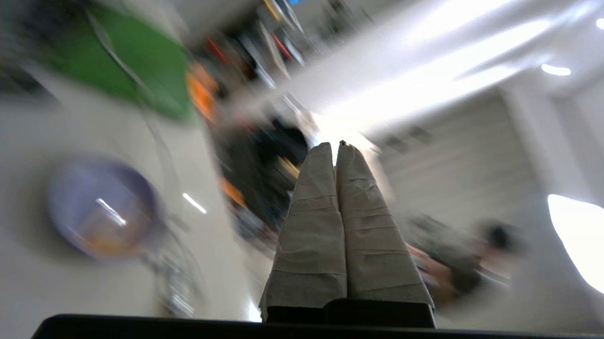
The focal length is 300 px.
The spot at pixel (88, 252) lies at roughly 52.4 cm from the camera.
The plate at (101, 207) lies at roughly 58.1 cm from the camera.
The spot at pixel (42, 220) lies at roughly 49.6 cm from the camera.
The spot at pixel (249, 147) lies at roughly 134.6 cm from the camera.
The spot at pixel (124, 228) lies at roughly 60.5 cm from the camera.
